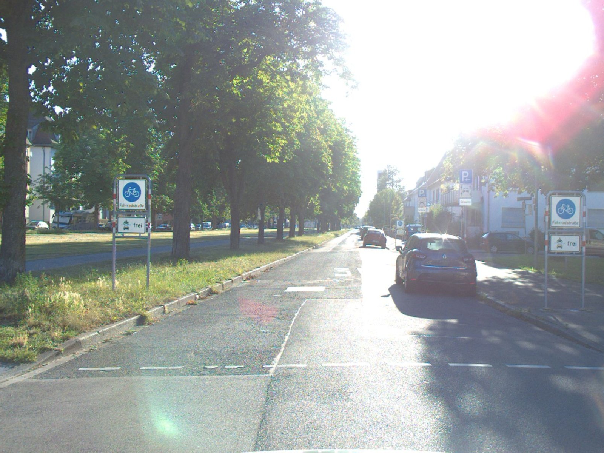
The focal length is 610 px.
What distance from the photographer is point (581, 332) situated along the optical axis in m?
9.58

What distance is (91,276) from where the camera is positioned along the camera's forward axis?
17.8 m

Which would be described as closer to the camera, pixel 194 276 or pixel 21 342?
pixel 21 342

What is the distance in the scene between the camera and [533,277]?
19918mm

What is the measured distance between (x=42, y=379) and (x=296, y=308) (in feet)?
21.4

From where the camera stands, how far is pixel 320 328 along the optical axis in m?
9.97

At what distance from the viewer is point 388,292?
51.4 ft

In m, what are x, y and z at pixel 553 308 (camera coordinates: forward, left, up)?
(12.32, -5.13, -1.61)

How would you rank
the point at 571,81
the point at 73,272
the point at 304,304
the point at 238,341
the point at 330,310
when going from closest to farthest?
the point at 238,341 → the point at 330,310 → the point at 304,304 → the point at 571,81 → the point at 73,272

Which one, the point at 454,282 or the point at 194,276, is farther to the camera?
the point at 194,276

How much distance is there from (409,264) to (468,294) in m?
1.64

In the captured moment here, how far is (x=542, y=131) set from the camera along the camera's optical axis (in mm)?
19041

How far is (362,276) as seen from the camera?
2136 centimetres

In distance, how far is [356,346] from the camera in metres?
8.30

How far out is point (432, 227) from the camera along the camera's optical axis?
54.6 metres

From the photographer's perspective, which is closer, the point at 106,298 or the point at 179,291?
the point at 106,298

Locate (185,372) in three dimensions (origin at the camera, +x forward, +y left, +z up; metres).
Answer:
(7.03, 1.33, -1.60)

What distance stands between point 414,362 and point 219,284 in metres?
10.3

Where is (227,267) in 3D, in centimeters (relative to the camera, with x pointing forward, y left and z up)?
(2242, 272, -143)

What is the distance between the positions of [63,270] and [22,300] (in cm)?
865

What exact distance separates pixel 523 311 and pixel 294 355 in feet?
19.9

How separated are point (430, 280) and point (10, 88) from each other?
980 cm

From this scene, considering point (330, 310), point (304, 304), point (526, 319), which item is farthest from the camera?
point (304, 304)
